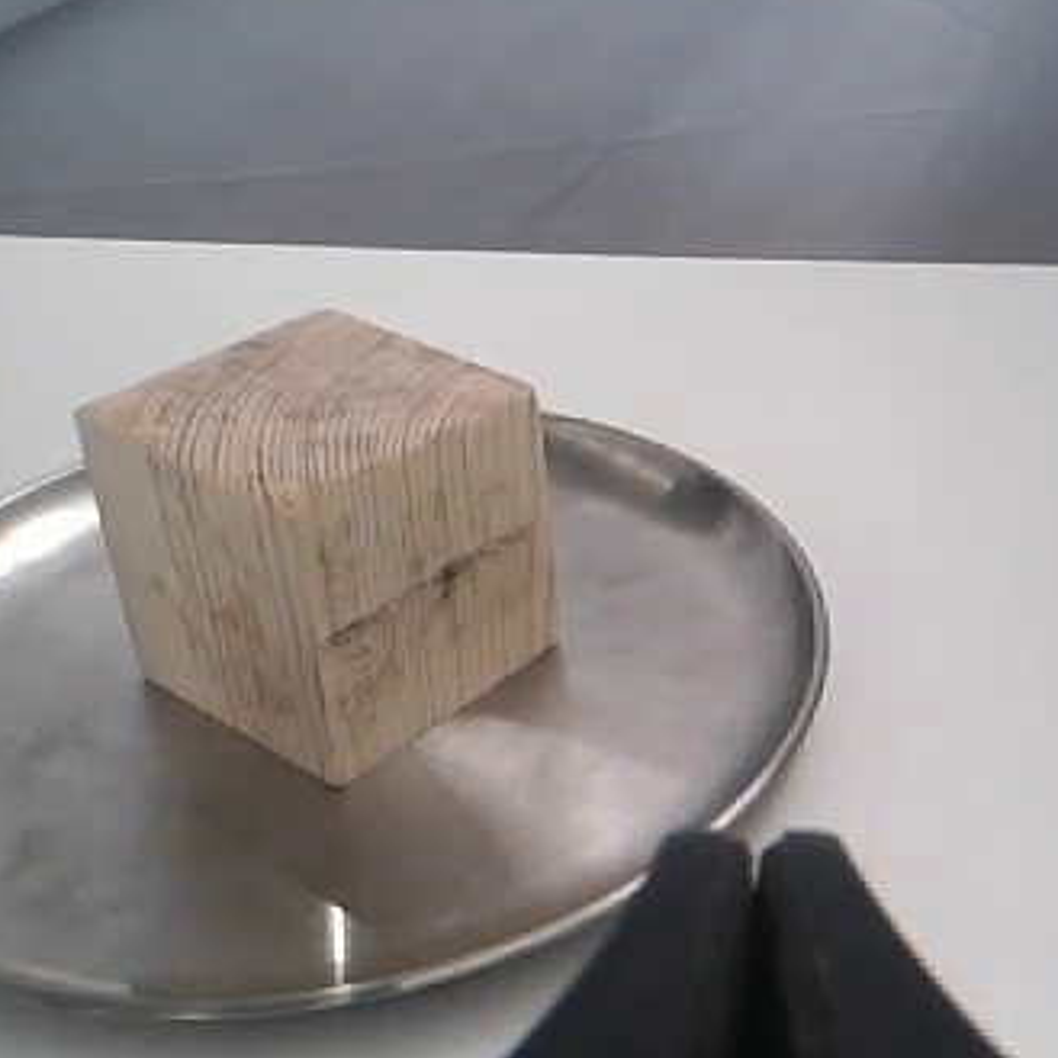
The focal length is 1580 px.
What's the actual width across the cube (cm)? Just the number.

11.5

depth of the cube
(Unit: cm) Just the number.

35.7

